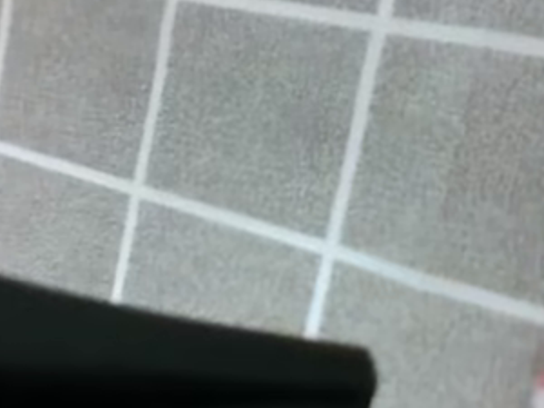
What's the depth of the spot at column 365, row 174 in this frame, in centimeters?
18.8
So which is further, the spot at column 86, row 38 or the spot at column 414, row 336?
spot at column 86, row 38
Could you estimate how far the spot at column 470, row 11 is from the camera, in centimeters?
17.8
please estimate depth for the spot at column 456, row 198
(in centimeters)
17.7
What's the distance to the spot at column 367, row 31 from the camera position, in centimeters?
18.9
